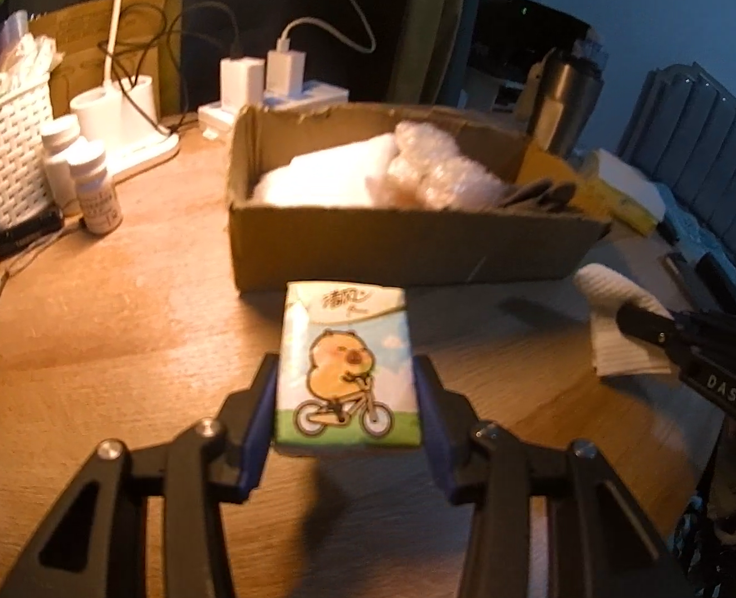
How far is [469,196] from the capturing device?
18.2 cm

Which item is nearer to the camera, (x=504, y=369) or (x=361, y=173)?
(x=504, y=369)

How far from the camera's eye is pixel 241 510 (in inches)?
4.44

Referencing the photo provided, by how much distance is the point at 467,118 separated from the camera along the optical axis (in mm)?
480

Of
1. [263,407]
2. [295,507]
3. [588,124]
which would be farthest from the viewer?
[588,124]

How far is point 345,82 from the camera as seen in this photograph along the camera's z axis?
0.818m

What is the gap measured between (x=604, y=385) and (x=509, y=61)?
1836mm

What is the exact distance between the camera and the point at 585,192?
22.6 cm

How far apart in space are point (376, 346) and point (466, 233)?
0.091 m

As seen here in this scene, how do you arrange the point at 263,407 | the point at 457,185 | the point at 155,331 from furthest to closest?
1. the point at 457,185
2. the point at 155,331
3. the point at 263,407

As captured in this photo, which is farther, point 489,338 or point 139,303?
point 489,338

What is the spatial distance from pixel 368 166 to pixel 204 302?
0.432 ft

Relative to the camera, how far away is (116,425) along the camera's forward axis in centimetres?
11.8

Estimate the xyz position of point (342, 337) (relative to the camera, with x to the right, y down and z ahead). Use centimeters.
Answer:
(-0.9, 1.3, 11.3)

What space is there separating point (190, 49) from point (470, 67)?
0.980 m

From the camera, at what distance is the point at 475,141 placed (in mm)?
264

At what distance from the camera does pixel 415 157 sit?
18.8 cm

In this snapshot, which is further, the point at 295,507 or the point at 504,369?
the point at 504,369

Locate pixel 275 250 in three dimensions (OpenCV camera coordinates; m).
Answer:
(-0.044, -0.023, 0.157)

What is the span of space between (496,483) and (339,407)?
52 millimetres

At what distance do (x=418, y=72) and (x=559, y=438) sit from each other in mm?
964

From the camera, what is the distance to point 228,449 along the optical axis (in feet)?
0.234

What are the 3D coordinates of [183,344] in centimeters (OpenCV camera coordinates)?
(-9.4, 2.5, 15.5)
